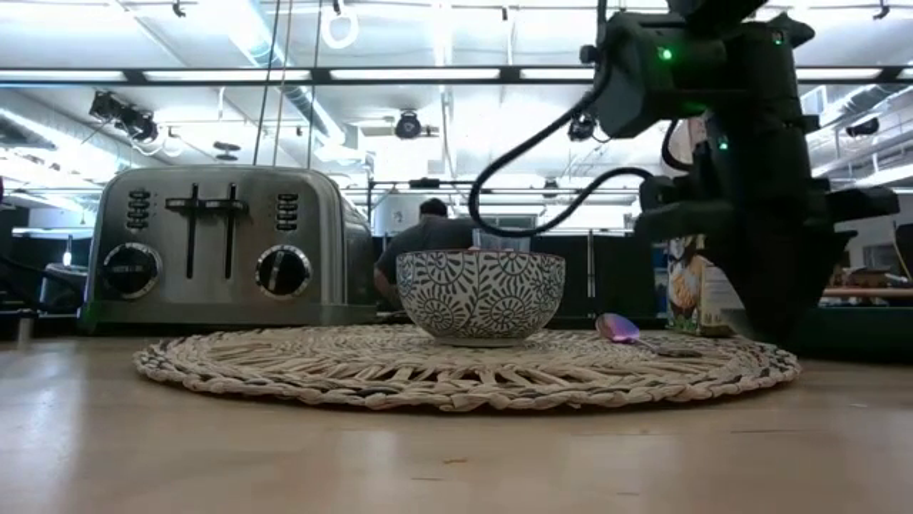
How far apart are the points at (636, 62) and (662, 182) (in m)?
0.11
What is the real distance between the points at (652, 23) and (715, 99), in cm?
6.6
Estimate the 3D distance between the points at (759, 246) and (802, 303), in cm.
6.8
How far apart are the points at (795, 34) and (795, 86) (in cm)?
4.5
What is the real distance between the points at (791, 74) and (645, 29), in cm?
10.2
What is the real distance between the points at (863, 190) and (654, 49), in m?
0.17
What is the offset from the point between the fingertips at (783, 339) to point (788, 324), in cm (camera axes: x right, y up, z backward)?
0.7, 0.9, -0.6
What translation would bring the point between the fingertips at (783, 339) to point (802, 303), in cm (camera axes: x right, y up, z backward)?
1.0, 2.4, 0.4
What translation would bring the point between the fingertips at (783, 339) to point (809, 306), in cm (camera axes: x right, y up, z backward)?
1.1, 2.3, 0.8
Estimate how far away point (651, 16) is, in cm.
30.2
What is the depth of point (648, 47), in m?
0.28
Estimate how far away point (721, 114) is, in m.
0.31
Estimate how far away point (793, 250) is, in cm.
31.6
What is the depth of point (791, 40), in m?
0.32
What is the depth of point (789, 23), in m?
0.31
